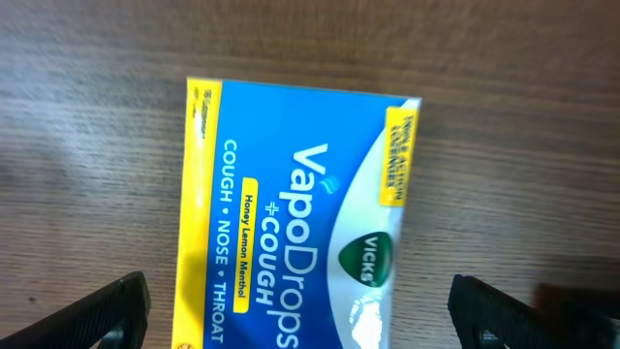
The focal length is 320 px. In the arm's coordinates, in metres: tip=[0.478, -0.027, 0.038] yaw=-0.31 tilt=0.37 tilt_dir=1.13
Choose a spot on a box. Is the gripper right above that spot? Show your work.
Box: at (290, 213)
Spot straight below the gripper: (304, 272)
Gap right in the image ~ -0.005 m
Gap up in the image ~ 0.020 m
Image right, in the arm's axes = (cos(yaw), sin(yaw)) = (cos(-0.31), sin(-0.31)) = (0.952, -0.305)
Image up, in the arm's axes = (-sin(yaw), cos(yaw)) = (0.305, 0.952)
Move = gap right * image right + gap up * image up = -0.005 * (0.952, -0.305) + 0.020 * (0.305, 0.952) = (0.001, 0.021) m
Goal = tip + move = (0.478, -0.027) + (0.001, 0.021) = (0.479, -0.006) m
Length of the move = sqrt(0.001**2 + 0.021**2) = 0.021 m
Lined up (within 0.02 m)? 0.021 >= 0.02, so no
